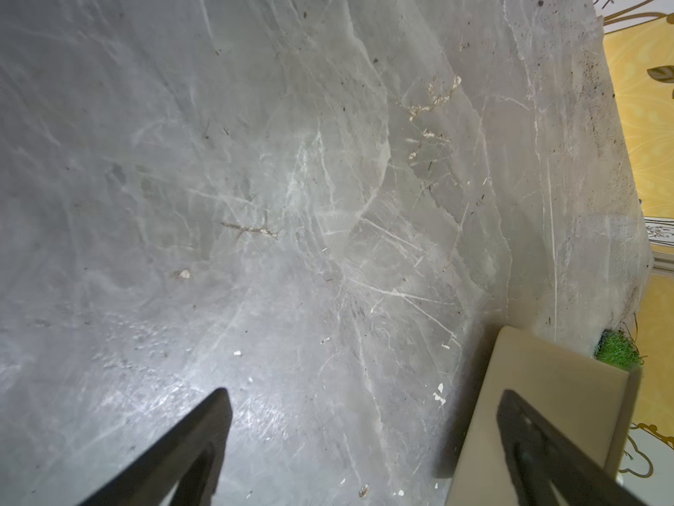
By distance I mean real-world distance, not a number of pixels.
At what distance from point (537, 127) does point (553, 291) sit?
0.20 meters

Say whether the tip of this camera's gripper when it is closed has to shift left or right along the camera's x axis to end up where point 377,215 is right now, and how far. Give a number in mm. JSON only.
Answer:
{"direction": "right", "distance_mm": 20}

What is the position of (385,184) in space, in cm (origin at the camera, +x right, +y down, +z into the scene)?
(3.4, -4.4, 19.1)

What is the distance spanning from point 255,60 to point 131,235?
96 mm

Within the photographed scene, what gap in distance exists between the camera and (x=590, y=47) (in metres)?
0.30

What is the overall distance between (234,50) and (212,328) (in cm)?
12.9

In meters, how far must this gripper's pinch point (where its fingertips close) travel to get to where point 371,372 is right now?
0.13

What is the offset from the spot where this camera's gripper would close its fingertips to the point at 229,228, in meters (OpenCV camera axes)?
(-0.063, -0.060, 0.053)

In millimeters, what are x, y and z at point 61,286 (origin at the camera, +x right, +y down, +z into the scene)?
(-110, 13, 124)

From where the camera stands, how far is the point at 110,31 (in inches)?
4.56

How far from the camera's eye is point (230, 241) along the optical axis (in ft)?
0.49

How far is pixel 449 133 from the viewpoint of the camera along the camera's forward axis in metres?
0.21

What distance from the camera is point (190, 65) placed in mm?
129

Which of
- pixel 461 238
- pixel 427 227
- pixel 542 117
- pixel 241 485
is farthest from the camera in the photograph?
pixel 542 117

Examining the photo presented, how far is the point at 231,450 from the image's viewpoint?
17.2cm

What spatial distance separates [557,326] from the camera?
0.37m

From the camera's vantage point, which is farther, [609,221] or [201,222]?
[609,221]

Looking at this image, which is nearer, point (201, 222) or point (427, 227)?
point (201, 222)

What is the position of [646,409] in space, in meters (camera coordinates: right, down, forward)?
(0.683, 0.323, 0.571)

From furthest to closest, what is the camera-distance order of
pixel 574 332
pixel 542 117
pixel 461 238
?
pixel 574 332, pixel 542 117, pixel 461 238

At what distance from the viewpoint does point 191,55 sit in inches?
5.08

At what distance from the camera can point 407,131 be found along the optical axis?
19.2cm

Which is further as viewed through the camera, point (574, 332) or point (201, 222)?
point (574, 332)

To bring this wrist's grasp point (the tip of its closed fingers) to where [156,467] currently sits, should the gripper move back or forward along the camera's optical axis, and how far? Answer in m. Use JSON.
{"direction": "back", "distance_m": 0.026}

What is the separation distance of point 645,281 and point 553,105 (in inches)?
23.82

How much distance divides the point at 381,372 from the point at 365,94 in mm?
187

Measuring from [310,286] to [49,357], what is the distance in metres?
0.12
